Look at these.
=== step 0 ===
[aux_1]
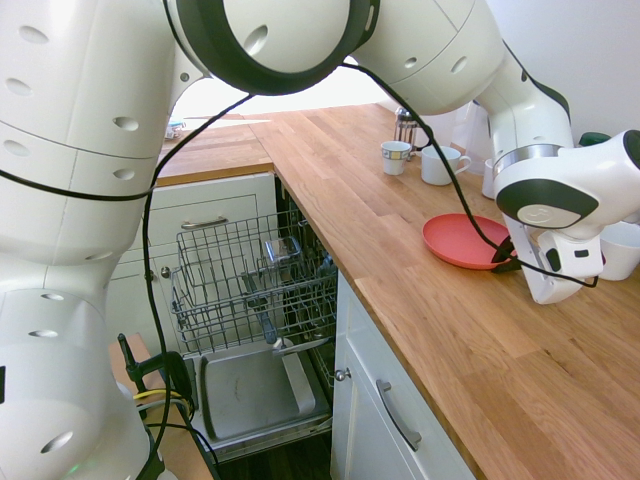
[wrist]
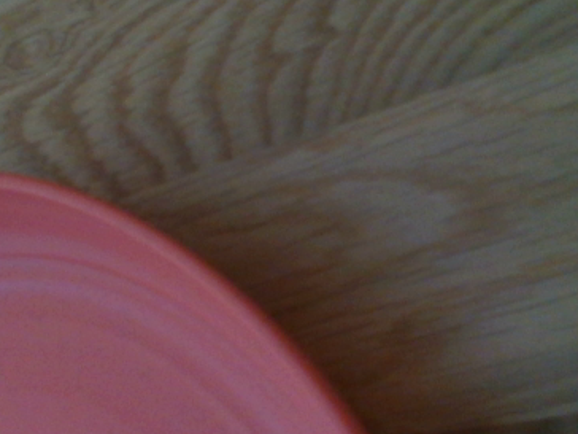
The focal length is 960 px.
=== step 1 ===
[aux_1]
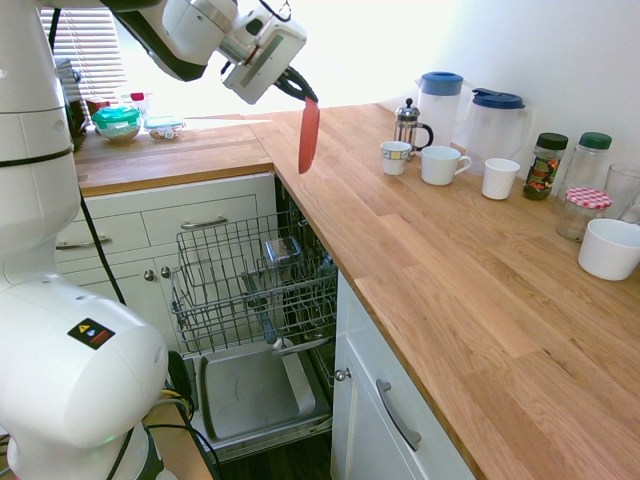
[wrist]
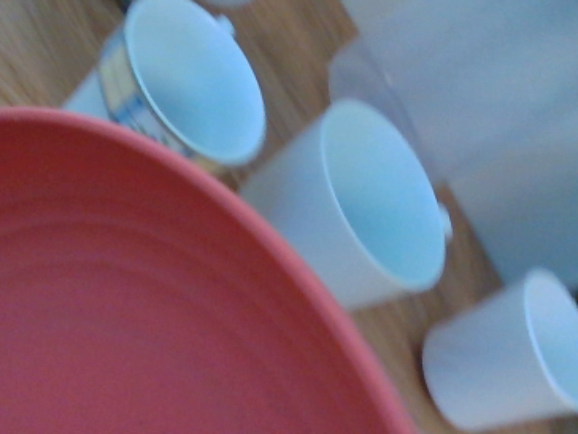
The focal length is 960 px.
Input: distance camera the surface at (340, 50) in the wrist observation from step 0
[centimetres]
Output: approx. 15.9 cm
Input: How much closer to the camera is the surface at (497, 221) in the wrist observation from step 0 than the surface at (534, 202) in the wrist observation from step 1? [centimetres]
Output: 64.0 cm
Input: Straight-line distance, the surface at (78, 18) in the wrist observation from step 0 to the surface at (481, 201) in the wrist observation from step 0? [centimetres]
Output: approx. 8.5 cm
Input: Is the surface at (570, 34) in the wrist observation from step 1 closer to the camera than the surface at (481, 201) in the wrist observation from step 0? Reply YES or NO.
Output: NO
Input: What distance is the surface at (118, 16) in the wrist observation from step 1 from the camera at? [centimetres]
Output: approx. 52.1 cm
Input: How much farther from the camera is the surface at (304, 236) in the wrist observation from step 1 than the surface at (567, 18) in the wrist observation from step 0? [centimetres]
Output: 34.2 cm
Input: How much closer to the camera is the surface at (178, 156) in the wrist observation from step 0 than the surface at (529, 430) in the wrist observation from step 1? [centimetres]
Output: 54.0 cm
